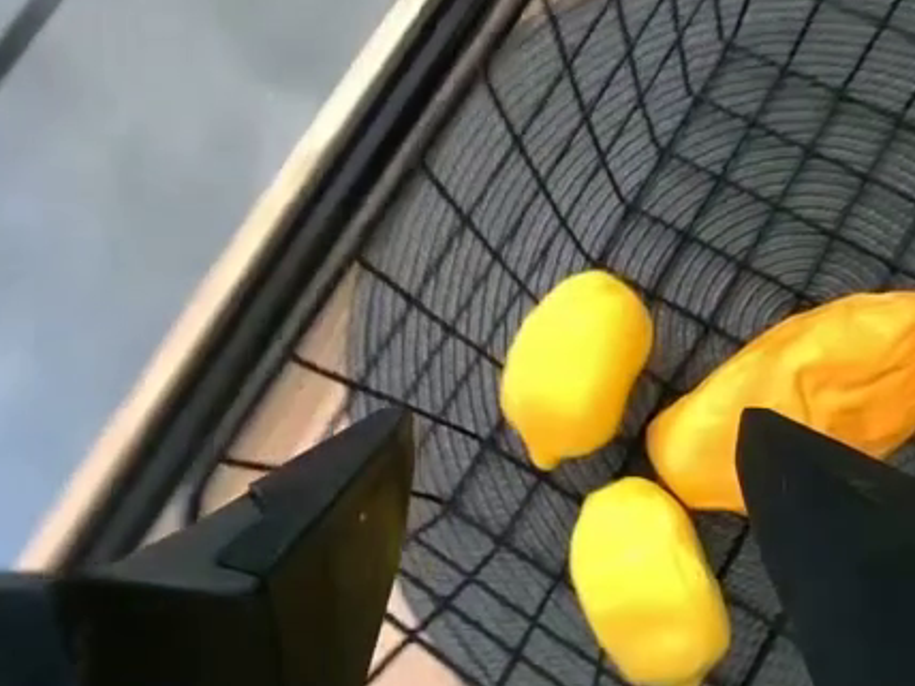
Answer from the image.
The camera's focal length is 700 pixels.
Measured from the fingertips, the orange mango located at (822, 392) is 5 in away.
